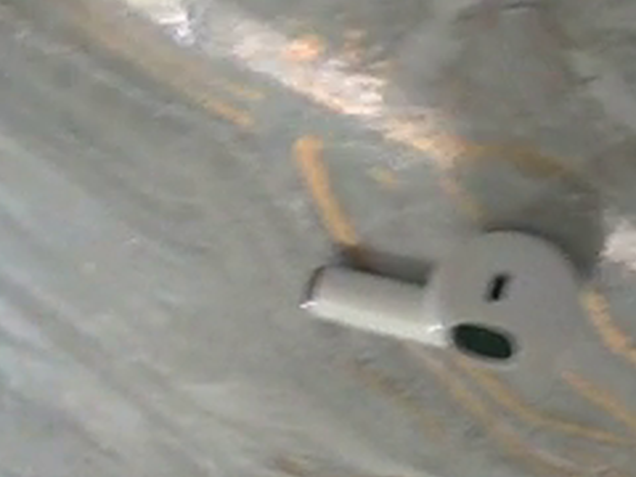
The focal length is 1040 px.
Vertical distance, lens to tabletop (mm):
94
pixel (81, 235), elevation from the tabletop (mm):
0
